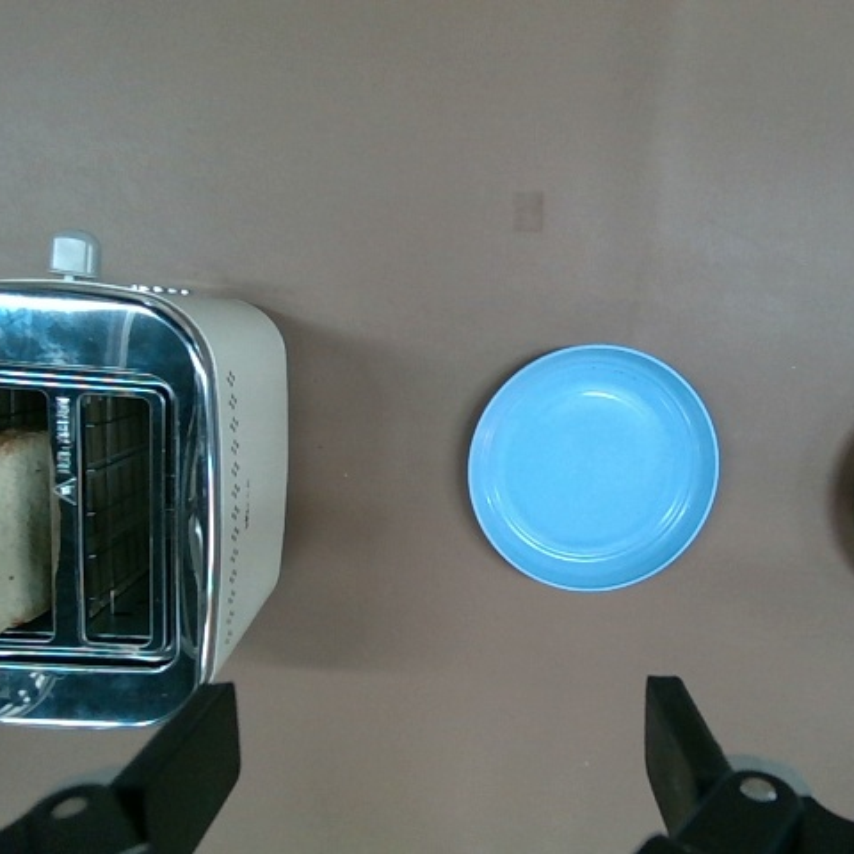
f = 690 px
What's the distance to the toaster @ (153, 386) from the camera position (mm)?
355 millimeters
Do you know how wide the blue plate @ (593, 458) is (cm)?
19.8 centimeters
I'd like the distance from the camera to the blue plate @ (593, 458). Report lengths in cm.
55.4 centimeters
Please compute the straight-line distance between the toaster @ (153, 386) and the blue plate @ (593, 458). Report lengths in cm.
32.8 centimeters
